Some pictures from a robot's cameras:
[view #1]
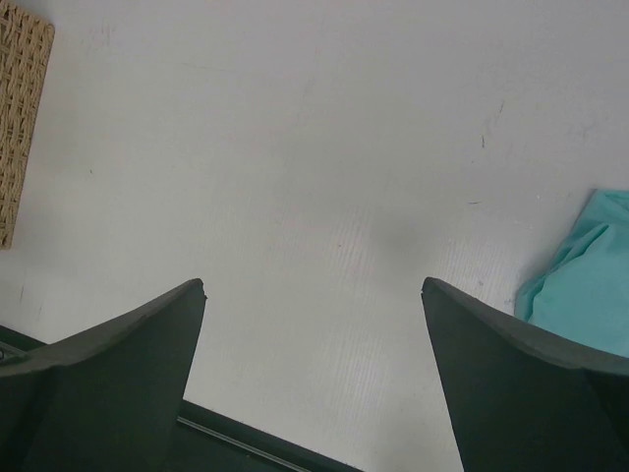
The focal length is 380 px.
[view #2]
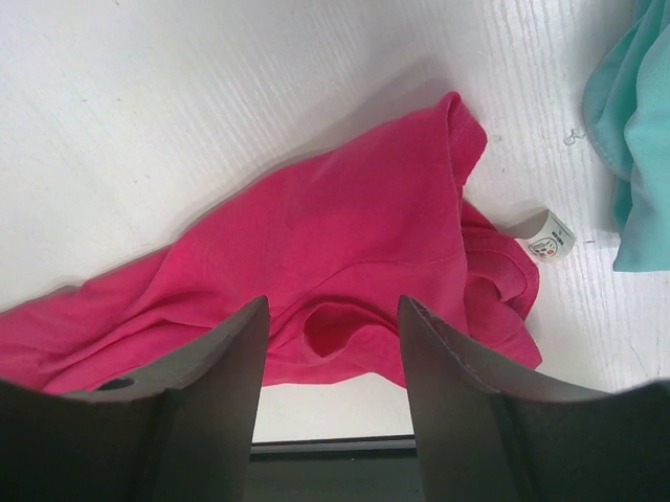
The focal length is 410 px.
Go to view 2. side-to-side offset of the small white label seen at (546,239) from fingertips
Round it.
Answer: My estimate is 5 inches to the right.
